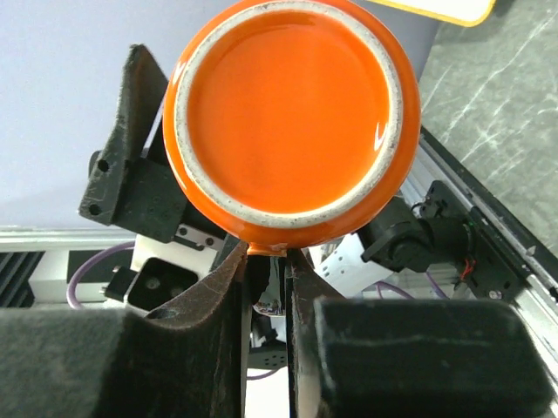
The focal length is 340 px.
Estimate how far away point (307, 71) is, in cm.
10.7
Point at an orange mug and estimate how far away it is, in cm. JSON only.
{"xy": [291, 112], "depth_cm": 10.8}
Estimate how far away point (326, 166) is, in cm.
10.9
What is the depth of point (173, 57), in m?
0.535
